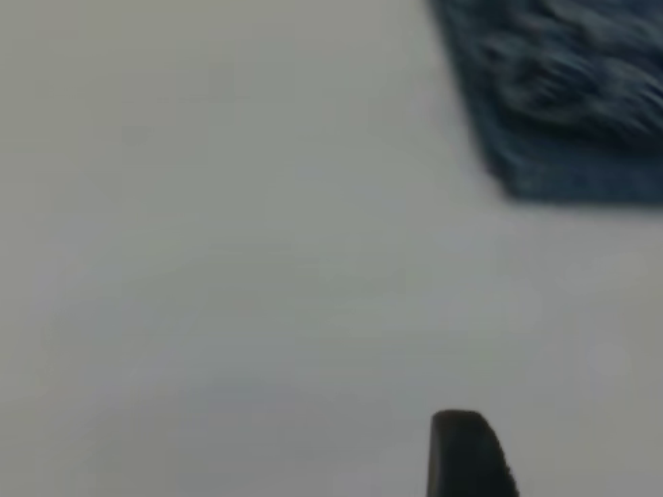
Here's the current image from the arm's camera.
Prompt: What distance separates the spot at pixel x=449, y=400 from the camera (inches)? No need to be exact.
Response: About 18 in.

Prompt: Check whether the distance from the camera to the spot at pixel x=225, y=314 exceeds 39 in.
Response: no

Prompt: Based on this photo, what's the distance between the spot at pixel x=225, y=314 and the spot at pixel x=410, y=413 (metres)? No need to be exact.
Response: Straight line: 0.12 m.

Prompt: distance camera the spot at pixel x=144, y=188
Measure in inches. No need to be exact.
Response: Somewhere near 21 in.

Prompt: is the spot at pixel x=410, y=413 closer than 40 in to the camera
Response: yes

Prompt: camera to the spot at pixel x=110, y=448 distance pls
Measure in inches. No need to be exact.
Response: Roughly 17 in.

